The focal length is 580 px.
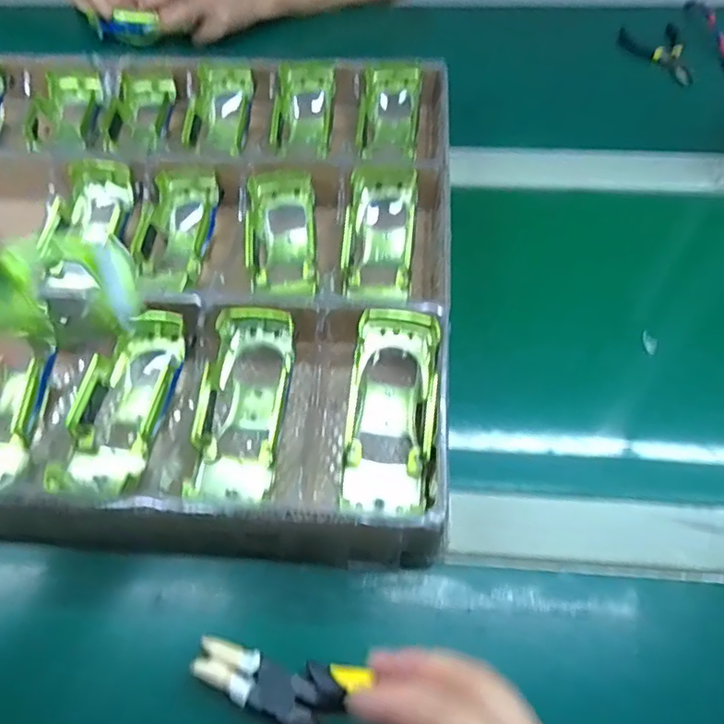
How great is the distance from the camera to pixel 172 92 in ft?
1.87

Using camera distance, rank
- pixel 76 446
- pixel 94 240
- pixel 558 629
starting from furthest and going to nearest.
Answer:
pixel 94 240 > pixel 76 446 > pixel 558 629

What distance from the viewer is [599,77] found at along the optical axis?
621 millimetres

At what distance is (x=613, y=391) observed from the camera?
29.80 inches

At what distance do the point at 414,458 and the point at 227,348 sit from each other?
14.6 cm

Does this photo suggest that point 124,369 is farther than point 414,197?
No

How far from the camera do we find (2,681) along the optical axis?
1.290 feet

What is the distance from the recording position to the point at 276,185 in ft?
1.59

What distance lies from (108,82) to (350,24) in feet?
1.00

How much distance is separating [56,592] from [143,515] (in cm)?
16.4

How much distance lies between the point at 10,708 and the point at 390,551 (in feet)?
0.97

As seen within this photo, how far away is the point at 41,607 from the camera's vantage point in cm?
41.3

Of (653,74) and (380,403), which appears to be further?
(653,74)

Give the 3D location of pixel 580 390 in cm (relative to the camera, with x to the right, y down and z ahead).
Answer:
(29.8, 3.9, 79.8)

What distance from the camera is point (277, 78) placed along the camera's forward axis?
0.54m

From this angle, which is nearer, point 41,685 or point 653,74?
point 41,685

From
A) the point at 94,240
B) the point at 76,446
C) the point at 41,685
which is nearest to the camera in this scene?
the point at 76,446

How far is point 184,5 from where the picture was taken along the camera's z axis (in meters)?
0.63

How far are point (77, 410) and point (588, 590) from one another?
0.33 meters

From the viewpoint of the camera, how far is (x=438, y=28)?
68.3 centimetres

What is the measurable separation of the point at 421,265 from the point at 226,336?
0.550ft

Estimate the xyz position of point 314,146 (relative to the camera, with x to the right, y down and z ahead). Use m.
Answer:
(-0.045, -0.203, 0.550)

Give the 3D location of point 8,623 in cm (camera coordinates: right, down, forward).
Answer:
(-24.6, 18.2, 40.2)
